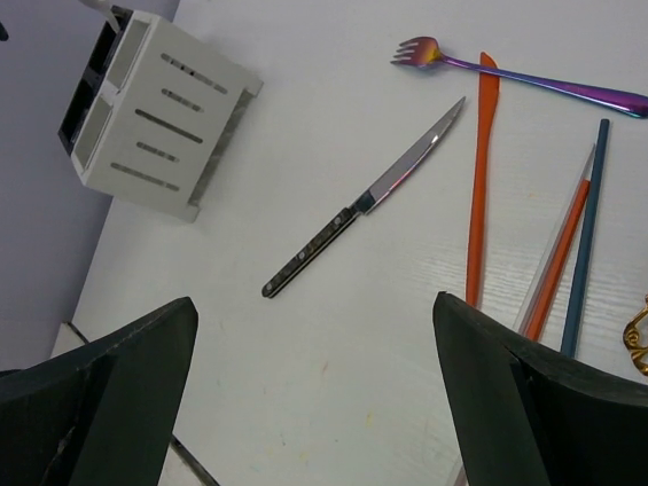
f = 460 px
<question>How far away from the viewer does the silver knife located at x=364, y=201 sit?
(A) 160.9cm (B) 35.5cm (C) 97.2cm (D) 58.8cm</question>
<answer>B</answer>
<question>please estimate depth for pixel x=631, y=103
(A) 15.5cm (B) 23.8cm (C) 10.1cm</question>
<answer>B</answer>
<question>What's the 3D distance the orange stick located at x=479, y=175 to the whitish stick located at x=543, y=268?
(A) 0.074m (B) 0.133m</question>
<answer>A</answer>
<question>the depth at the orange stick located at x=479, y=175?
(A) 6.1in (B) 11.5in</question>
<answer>B</answer>
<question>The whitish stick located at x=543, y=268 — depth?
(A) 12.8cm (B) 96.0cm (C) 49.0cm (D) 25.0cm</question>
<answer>D</answer>
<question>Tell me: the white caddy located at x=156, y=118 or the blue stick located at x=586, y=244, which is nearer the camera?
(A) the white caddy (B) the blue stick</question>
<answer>B</answer>
